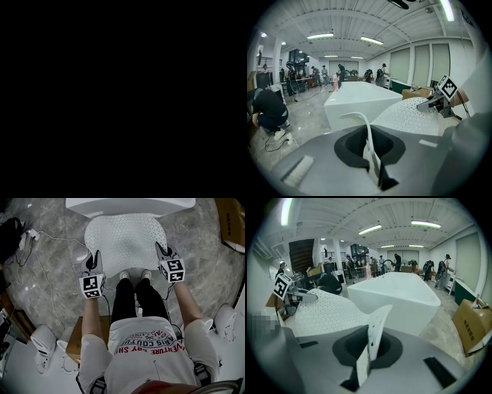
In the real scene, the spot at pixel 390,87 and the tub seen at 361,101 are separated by 3.51 meters, point to point.
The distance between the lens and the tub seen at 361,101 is 0.41 meters.
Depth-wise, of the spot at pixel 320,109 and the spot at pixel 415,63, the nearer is the spot at pixel 320,109.
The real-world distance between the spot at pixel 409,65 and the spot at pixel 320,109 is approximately 4.25 meters.
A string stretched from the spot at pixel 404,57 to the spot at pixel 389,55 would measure 1.18 meters.
